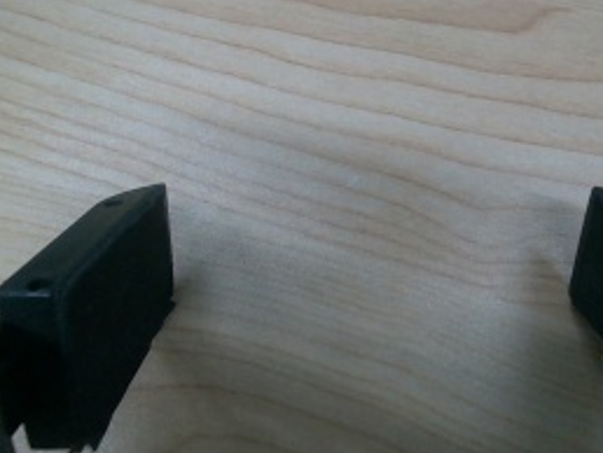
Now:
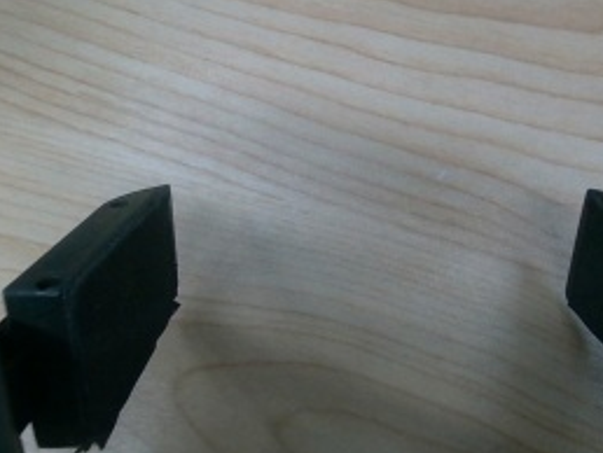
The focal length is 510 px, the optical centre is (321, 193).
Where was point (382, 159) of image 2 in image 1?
[292, 166]
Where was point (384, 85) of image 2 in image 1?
[298, 88]
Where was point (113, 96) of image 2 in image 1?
[11, 106]
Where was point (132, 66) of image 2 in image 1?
[33, 74]
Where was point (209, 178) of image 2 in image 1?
[108, 190]
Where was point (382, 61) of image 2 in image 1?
[296, 65]
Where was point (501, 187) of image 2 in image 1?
[415, 192]
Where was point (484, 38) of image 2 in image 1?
[402, 39]
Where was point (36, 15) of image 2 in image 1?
out of view
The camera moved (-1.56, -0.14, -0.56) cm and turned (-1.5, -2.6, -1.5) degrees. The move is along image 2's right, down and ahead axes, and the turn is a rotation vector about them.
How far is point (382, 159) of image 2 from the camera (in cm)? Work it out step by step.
In image 1: (292, 166)
Lens distortion: small
Without the rotation = (292, 166) rotated by (1.5, 2.6, 1.5) degrees = (316, 152)
Shift in x = 316 - 382 = -66 px
Pixels from centre = 316 - 321 = -5 px
Depth = (focal length × move right - pixels from centre × move ahead) / shift = (510 × (-1.56) - (-5) × (-0.56)) / (-66) = (-795.6 - 2.8) / (-66) = -798.4 / (-66) = 12.1 cm
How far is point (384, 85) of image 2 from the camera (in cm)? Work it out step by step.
In image 1: (298, 88)
Lens distortion: small
Without the rotation = (298, 88) rotated by (1.5, 2.6, 1.5) degrees = (324, 74)
Shift in x = 324 - 384 = -60 px
Pixels from centre = 324 - 321 = 3 px
Depth = (focal length × move right - pixels from centre × move ahead) / shift = (510 × (-1.56) - 3 × (-0.56)) / (-60) = (-795.6 - (-1.68)) / (-60) = -793.92 / (-60) = 13.2 cm
